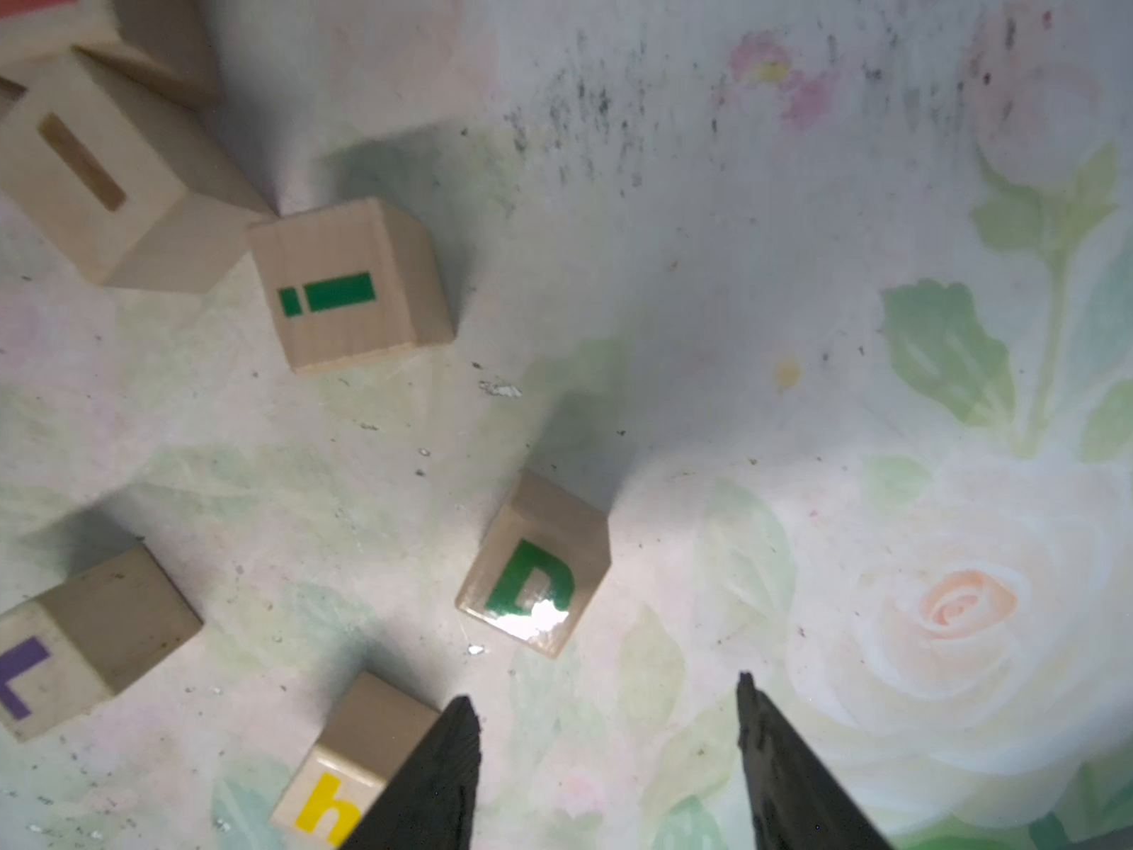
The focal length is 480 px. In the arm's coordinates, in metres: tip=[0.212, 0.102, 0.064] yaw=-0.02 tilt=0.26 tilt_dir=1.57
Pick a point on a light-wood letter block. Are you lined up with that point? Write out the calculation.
Light-wood letter block: pixel (541, 564)
Where the gripper would land: (599, 571)
Offset right in the image ≈ -0.014 m
Offset up in the image ≈ 0.017 m
Image right, in the arm's axes = (cos(yaw), sin(yaw)) = (cos(-0.02), sin(-0.02)) = (1.000, -0.020)
Image up, in the arm's axes = (-sin(yaw), cos(yaw)) = (0.020, 1.000)
Move = offset right × image right + offset up × image up = -0.014 × (1.000, -0.020) + 0.017 × (0.020, 1.000) = (-0.014, 0.017) m
Target = tip + move = (0.212, 0.102) + (-0.014, 0.017) = (0.198, 0.119) m
Length of the move = √((-0.014)² + 0.017²) = 0.022 m
Lined up (within 0.02 m)? 0.022 ≥ 0.02, so no
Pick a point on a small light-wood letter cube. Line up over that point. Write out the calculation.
Small light-wood letter cube: pixel (106, 161)
Where the gripper would land: (599, 571)
Offset right in the image ≈ -0.100 m
Offset up in the image ≈ 0.099 m
Image right, in the arm's axes = (cos(yaw), sin(yaw)) = (cos(-0.02), sin(-0.02)) = (1.000, -0.020)
Image up, in the arm's axes = (-sin(yaw), cos(yaw)) = (0.020, 1.000)
Move = offset right × image right + offset up × image up = -0.100 × (1.000, -0.020) + 0.099 × (0.020, 1.000) = (-0.098, 0.101) m
Target = tip + move = (0.212, 0.102) + (-0.098, 0.101) = (0.114, 0.203) m
Length of the move = √((-0.098)² + 0.101²) = 0.141 m
Lined up before the move (within 0.02 m)? 0.141 ≥ 0.02, so no
